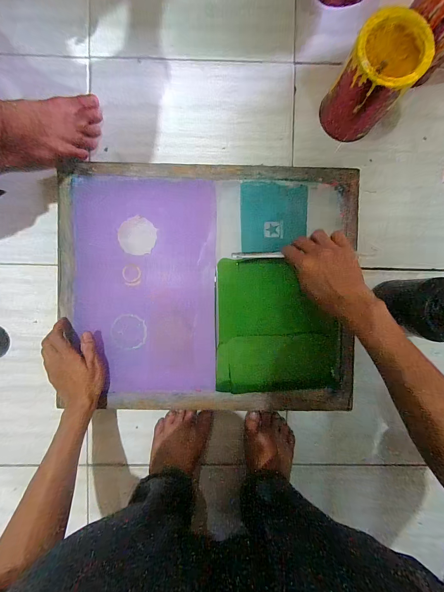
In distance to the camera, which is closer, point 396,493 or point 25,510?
point 25,510

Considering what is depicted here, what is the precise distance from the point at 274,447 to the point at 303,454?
0.107 metres

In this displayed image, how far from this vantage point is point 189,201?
448 mm

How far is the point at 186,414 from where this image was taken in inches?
19.01

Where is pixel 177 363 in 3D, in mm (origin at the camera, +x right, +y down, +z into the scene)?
(-84, 127, 466)

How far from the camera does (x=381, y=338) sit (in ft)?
0.986

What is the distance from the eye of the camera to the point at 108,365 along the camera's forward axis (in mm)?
458

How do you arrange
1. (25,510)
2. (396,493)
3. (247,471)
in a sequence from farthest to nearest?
1. (396,493)
2. (247,471)
3. (25,510)

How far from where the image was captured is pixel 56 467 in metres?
0.356

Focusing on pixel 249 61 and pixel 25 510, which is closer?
pixel 25 510

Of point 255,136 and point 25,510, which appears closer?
point 25,510

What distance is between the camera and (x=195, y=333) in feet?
1.510

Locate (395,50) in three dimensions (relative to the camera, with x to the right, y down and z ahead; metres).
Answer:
(0.281, -0.397, 0.401)

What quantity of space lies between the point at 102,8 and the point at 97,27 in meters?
0.041

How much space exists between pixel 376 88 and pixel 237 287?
0.367 metres

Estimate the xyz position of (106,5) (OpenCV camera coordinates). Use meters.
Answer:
(-0.222, -0.558, 0.475)

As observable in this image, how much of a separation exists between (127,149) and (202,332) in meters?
0.384

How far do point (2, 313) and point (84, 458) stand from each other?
0.328 meters

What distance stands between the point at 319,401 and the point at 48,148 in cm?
67.6

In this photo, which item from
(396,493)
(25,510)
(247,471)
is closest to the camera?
(25,510)

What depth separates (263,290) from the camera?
1.516 feet

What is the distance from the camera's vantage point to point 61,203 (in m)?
0.449

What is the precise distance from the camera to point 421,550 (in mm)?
490
